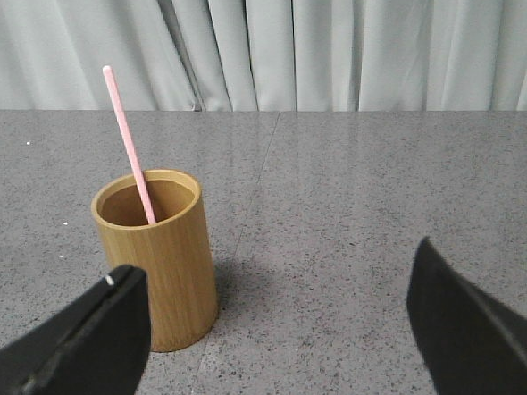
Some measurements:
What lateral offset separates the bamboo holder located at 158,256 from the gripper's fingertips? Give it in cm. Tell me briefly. Approximately 8.2 centimeters to the left.
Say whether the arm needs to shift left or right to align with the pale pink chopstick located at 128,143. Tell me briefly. From what I can see, left.
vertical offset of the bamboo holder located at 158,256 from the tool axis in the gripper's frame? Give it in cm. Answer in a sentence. It's 9.7 centimeters down.
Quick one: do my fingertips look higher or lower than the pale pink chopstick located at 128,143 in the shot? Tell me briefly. In the shot, the fingertips appear lower than the pale pink chopstick located at 128,143.
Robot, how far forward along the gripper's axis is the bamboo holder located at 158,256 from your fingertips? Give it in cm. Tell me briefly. Roughly 17.8 centimeters.
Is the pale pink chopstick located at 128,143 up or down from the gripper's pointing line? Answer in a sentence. Move down.
